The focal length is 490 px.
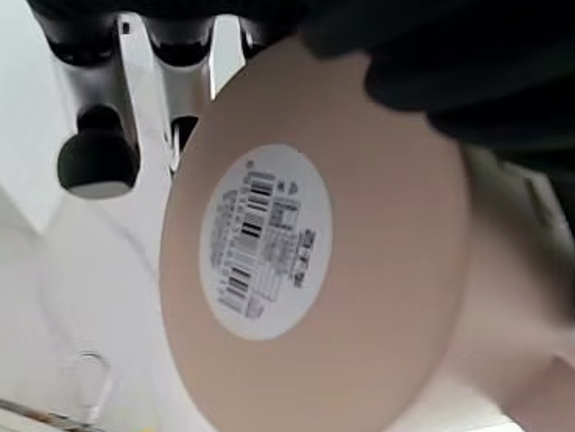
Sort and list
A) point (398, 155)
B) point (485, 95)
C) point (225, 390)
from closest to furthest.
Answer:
point (485, 95) → point (398, 155) → point (225, 390)

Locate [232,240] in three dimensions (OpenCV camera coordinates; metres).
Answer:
(-0.012, 0.005, 0.101)

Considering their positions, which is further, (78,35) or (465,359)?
(78,35)

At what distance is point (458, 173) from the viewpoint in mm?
72

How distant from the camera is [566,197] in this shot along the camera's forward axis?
0.070 m

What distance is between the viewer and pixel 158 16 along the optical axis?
86 mm

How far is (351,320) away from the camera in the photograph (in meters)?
0.081

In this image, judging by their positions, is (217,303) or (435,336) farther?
(217,303)

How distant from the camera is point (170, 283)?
0.118m

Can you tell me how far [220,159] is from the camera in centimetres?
10.8

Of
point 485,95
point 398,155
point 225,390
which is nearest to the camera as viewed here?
point 485,95

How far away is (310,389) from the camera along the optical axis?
0.086m

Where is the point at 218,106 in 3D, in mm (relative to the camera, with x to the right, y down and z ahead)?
(-16, -25, 112)

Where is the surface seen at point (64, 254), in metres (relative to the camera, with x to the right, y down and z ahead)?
(-0.767, 0.135, 1.618)

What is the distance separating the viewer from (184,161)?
0.119 meters

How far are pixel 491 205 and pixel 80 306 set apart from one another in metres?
1.674

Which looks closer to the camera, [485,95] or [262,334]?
[485,95]

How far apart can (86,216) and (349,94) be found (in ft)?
5.728

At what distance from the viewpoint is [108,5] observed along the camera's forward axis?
0.273ft

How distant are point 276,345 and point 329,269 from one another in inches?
0.76

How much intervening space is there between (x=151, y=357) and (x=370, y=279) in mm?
1559

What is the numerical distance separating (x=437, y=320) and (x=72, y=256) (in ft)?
5.678

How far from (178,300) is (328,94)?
5.9cm
